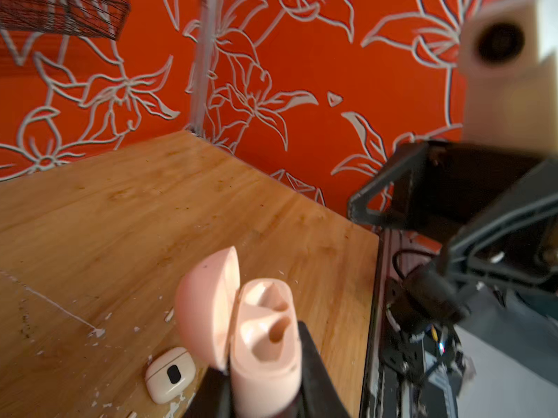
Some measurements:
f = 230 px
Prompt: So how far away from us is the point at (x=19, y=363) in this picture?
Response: 24.8 centimeters

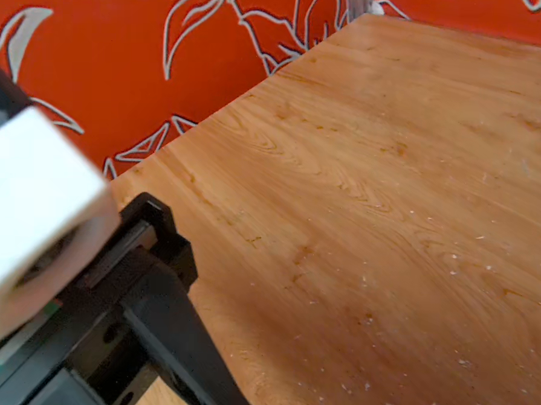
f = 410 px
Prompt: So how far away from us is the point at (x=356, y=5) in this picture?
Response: 84.8 centimeters

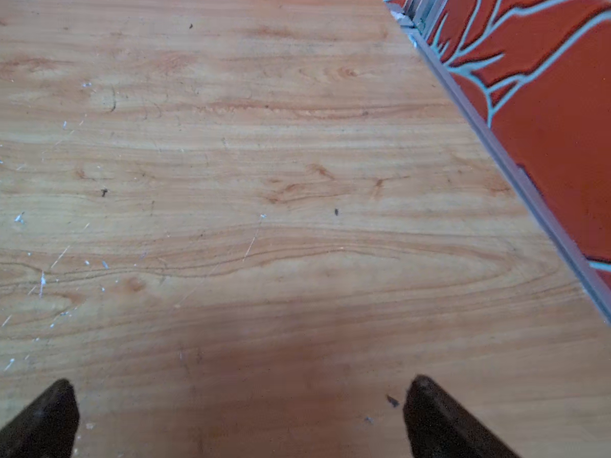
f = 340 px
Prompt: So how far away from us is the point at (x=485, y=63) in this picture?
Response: 38.5 centimeters

